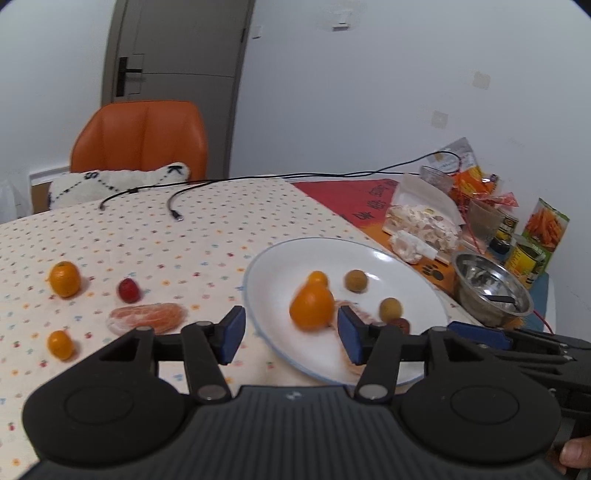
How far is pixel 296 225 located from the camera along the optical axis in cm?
44.5

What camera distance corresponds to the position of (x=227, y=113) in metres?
1.645

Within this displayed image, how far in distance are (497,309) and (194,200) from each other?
500 millimetres

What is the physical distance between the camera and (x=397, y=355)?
0.258 feet

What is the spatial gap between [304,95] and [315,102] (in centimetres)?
8.9

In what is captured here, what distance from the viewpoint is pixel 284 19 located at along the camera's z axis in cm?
111.6

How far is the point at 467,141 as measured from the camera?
24.49 inches

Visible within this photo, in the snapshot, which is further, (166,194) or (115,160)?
(115,160)

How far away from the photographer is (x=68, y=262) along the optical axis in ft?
0.712

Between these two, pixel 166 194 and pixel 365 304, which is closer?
pixel 365 304

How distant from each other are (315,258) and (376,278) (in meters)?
0.078

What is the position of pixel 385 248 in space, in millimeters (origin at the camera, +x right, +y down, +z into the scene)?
(144, 3, 417)

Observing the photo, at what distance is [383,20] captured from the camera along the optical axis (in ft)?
2.422

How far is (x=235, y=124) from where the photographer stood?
67.02 inches

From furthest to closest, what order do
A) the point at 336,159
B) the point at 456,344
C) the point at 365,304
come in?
1. the point at 336,159
2. the point at 365,304
3. the point at 456,344

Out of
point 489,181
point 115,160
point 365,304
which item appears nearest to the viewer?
point 365,304

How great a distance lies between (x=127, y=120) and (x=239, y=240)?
2.339 feet

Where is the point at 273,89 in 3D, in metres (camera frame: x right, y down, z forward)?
(-0.110, -0.858, 1.319)

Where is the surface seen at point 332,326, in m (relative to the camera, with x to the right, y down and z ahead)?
(0.037, 0.077, 0.256)

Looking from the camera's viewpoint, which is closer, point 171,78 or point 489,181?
point 489,181

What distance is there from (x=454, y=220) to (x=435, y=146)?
48.2 centimetres

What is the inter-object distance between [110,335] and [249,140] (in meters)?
1.582

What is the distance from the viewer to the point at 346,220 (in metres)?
0.503
